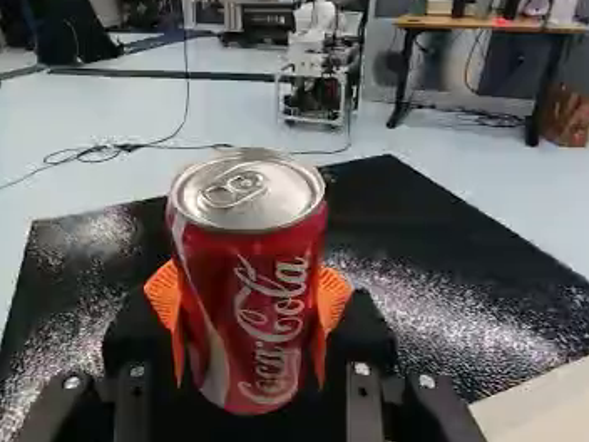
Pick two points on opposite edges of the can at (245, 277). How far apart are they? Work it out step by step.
True span ≈ 12.0 cm
Opposite edges: (245, 149), (245, 414)
Apparent span = 414 - 149 = 265 px
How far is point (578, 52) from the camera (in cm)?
273.2
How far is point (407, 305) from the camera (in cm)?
33.2
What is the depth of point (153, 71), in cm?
459.5
